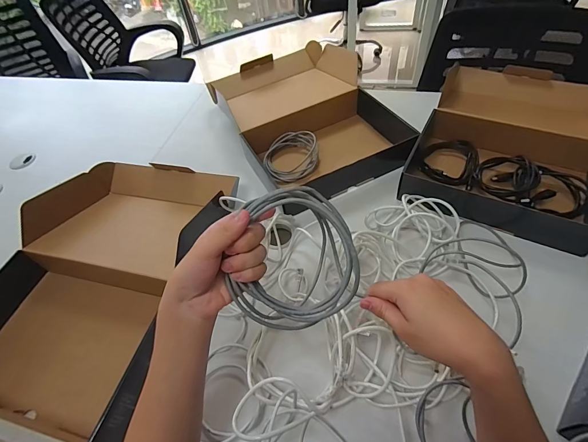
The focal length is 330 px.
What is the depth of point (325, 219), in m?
0.32
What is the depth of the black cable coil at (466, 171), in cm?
72.7
